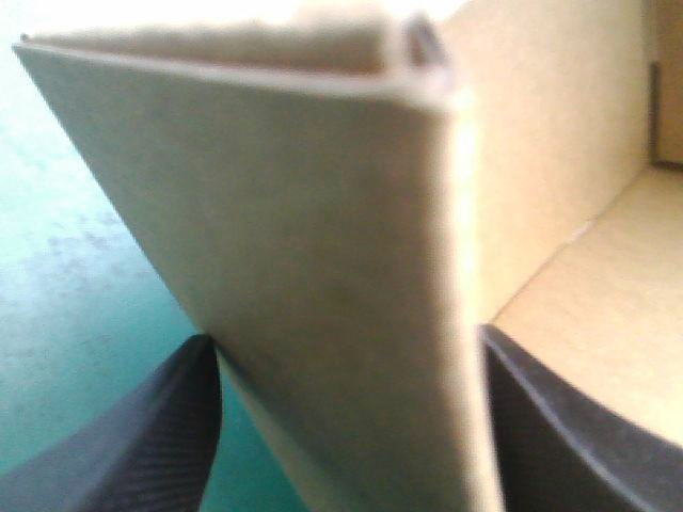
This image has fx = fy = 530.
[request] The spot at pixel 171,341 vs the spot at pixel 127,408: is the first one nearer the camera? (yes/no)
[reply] No.
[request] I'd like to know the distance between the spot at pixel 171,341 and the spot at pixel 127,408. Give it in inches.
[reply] 9.6
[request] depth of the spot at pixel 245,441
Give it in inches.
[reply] 12.6
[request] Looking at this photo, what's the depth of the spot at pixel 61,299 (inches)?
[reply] 11.7
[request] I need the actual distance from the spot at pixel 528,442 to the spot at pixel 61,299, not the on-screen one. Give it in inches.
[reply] 11.0
